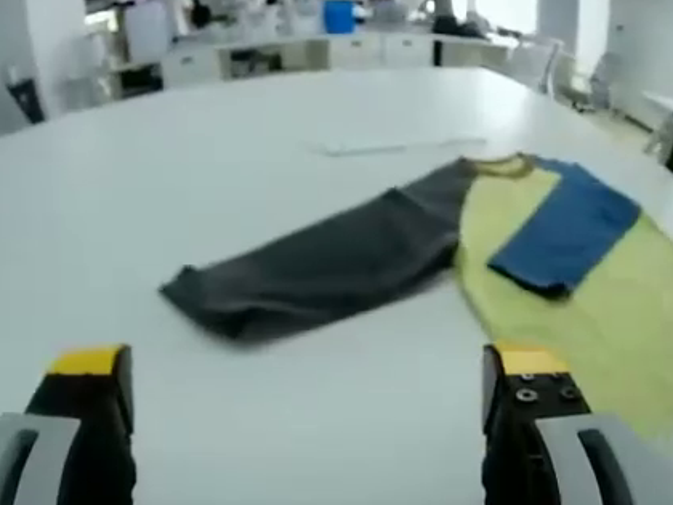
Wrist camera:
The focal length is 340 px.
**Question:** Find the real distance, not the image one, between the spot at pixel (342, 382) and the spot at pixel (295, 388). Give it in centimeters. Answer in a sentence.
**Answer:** The vector from the spot at pixel (342, 382) to the spot at pixel (295, 388) has a length of 3.1 centimeters.

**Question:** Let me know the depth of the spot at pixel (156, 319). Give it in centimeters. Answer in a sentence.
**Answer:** The camera sees the spot at pixel (156, 319) at a depth of 25.1 centimeters.

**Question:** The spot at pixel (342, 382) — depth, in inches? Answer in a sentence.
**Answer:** From the lens, the spot at pixel (342, 382) is about 8.6 inches away.

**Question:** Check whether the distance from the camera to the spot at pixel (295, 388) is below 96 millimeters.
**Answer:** No

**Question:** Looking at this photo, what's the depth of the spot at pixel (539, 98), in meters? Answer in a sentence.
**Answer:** From the lens, the spot at pixel (539, 98) is about 0.781 meters away.

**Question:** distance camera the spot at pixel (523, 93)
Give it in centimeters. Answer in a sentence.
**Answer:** The z-distance from the camera to the spot at pixel (523, 93) is 80.9 centimeters.

